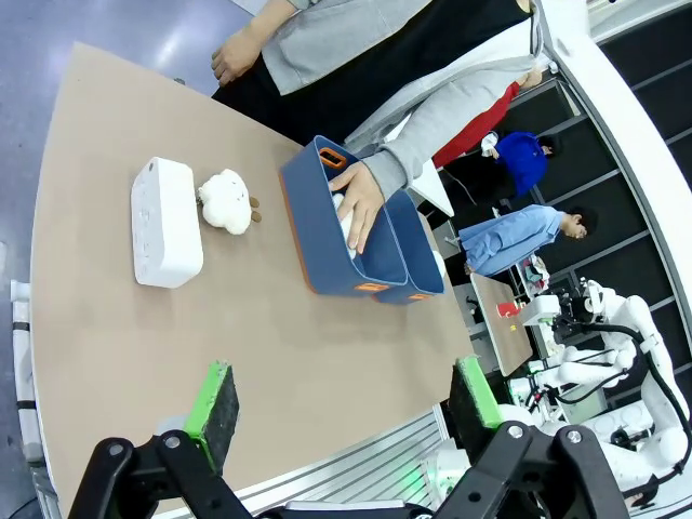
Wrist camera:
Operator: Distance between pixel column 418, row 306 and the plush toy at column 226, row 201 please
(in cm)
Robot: approx. 61.7 cm
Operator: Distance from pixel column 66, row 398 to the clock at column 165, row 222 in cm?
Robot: approx. 19.5 cm
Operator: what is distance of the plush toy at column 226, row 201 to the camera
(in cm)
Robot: approx. 48.6 cm
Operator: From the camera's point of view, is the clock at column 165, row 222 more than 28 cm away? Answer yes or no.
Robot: yes
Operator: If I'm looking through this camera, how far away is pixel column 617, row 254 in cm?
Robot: approx. 401.6 cm
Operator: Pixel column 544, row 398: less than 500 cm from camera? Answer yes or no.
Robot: yes
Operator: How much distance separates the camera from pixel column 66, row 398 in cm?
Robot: approx. 27.0 cm
